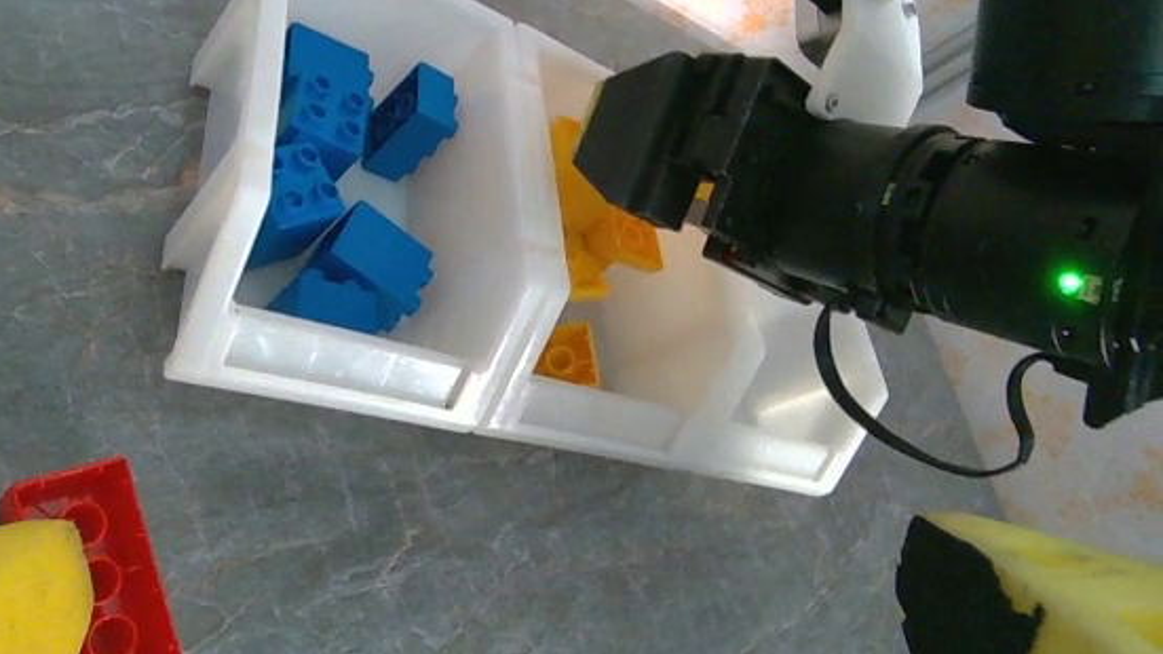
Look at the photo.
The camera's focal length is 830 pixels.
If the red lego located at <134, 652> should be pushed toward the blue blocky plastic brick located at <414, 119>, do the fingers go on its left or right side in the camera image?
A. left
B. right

A

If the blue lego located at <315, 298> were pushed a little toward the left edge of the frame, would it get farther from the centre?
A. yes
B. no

A

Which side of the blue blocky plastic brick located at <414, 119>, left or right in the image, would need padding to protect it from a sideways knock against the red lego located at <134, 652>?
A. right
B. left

B

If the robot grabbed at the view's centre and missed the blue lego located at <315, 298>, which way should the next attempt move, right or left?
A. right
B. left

B

